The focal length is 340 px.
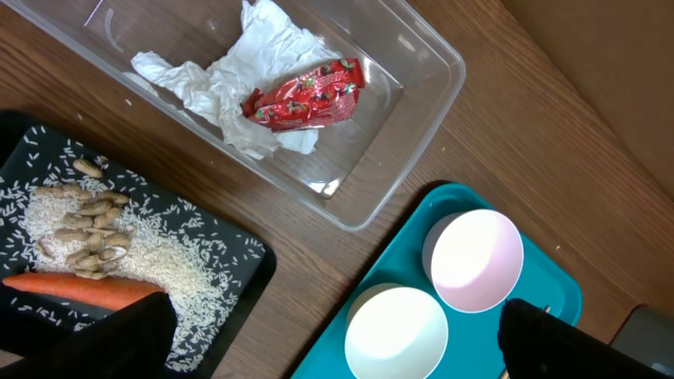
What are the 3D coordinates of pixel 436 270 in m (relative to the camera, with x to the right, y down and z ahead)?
(0.117, 0.095, 0.410)

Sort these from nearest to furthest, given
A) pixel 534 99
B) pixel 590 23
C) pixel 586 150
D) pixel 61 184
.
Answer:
pixel 61 184, pixel 590 23, pixel 534 99, pixel 586 150

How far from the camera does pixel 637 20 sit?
33.2cm

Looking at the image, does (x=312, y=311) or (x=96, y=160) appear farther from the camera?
(x=312, y=311)

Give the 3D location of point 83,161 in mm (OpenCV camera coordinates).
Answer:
(-238, -27, 315)

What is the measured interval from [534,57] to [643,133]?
177 millimetres

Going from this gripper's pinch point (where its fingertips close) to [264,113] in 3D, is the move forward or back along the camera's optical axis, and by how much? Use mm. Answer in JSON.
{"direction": "forward", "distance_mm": 206}

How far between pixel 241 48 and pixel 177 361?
328 millimetres

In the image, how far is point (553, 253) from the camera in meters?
0.473

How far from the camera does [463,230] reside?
16.10 inches

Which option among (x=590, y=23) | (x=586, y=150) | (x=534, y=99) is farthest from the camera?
(x=586, y=150)

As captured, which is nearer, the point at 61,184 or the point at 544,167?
the point at 61,184

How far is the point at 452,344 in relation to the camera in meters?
0.447

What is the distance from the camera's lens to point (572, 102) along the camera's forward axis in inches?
17.80

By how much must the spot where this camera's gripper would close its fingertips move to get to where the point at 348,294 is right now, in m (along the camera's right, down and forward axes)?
(0.011, 0.089, 0.309)

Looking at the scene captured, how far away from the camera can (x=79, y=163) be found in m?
0.314

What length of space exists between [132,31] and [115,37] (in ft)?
0.053

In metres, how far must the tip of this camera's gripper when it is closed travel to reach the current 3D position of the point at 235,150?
0.217

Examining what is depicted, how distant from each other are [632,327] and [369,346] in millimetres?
421

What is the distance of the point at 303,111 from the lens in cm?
31.0

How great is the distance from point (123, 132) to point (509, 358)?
1.187 ft

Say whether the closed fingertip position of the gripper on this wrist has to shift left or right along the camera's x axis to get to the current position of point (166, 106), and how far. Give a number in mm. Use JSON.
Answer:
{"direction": "left", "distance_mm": 139}

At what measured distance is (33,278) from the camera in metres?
0.310

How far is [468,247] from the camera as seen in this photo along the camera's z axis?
1.369ft

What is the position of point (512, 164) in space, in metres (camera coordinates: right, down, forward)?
(0.224, -0.034, 0.440)

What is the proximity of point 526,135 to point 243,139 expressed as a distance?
0.358 m

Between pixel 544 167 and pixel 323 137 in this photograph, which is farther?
pixel 544 167
